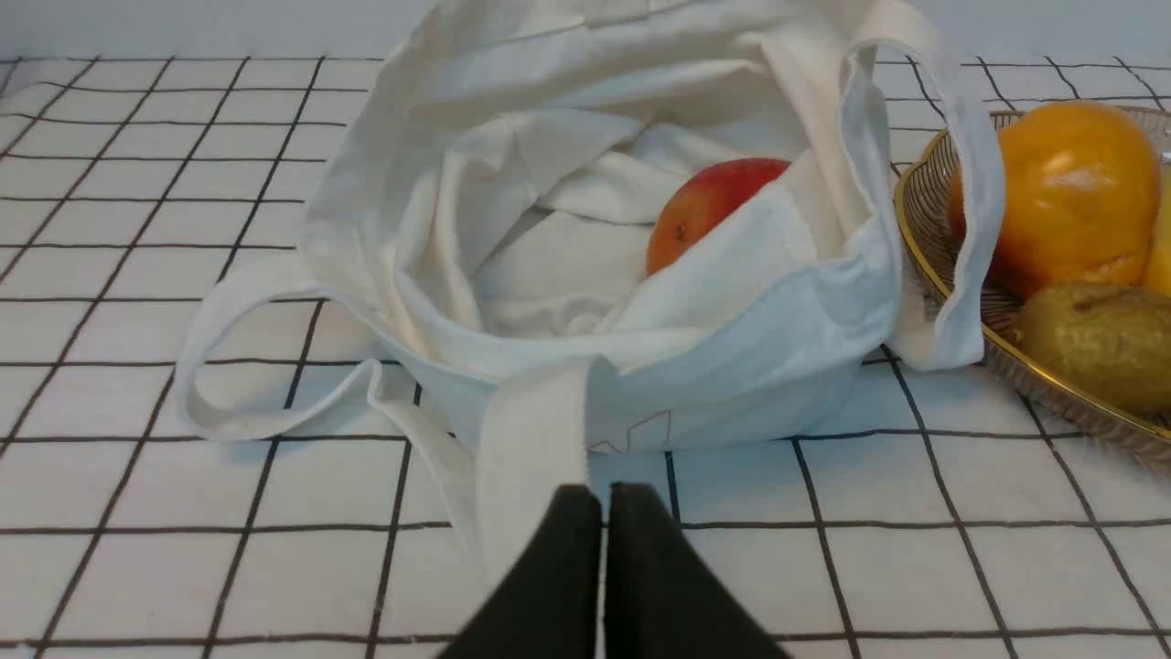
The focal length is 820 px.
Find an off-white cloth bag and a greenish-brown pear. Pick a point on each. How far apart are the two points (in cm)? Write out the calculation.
Off-white cloth bag: at (585, 247), depth ≈ 36.6 cm
Greenish-brown pear: at (1099, 343), depth ≈ 28.9 cm
Gap in the image plane ≈ 18.4 cm
Depth gap = 36.6 - 28.9 = 7.7 cm
Distance = sqrt(gap in the image plane^2 + depth gap^2) = sqrt(18.4^2 + 7.7^2) = 19.9 cm
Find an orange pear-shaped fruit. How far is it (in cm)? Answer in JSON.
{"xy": [1066, 198], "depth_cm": 32.5}
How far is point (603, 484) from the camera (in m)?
0.281
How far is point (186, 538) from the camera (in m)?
0.260
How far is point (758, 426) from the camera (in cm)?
26.1
